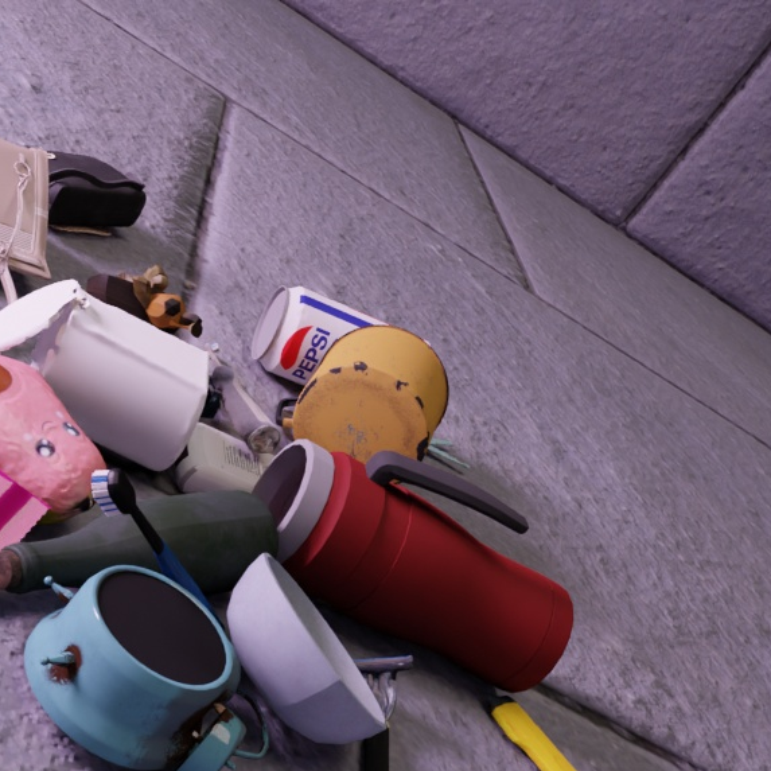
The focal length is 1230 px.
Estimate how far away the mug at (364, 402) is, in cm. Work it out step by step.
Edge pixels: (282, 412), (445, 412)
Physical size parallel to the image plane ≈ 11.7 cm
Size in pixels = 445 - 282 = 163 px
Depth = focal length * physical size / size in pixels = 1230 * 11.7 / 163 = 88.3 cm
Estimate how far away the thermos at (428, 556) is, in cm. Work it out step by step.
Edge pixels: (260, 477), (568, 643)
Physical size parallel to the image plane ≈ 20.9 cm
Size in pixels = sqrt((568 - 260)^2 + (643 - 477)^2) = 350 px
Depth = focal length * physical size / size in pixels = 1230 * 20.9 / 350 = 73.4 cm
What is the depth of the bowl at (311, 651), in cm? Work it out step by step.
Edge pixels: (246, 568), (371, 737)
Physical size parallel to the image plane ≈ 10.5 cm
Size in pixels = sqrt((371 - 246)^2 + (737 - 568)^2) = 210 px
Depth = focal length * physical size / size in pixels = 1230 * 10.5 / 210 = 61.5 cm
